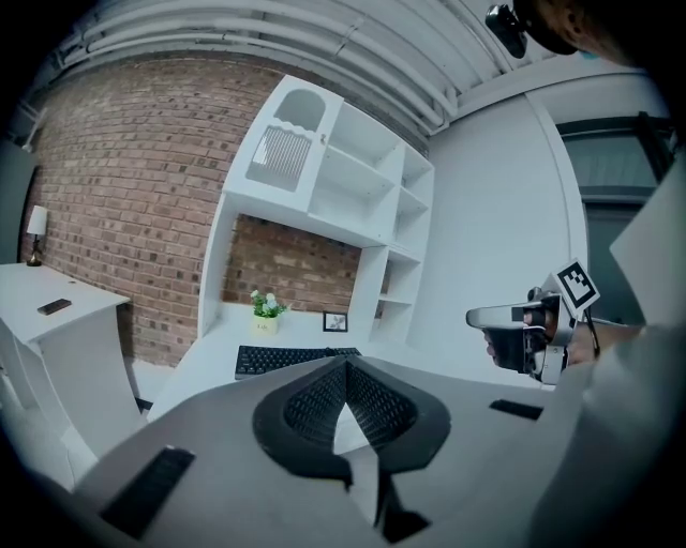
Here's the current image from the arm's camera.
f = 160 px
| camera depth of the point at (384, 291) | 44.2 inches |
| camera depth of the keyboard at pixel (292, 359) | 18.0 inches |
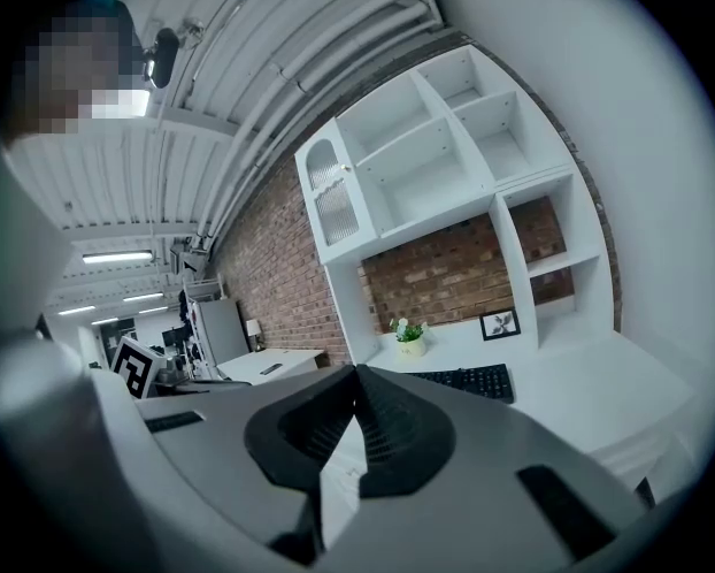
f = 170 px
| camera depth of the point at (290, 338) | 62.9 inches |
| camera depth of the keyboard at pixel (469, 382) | 15.1 inches |
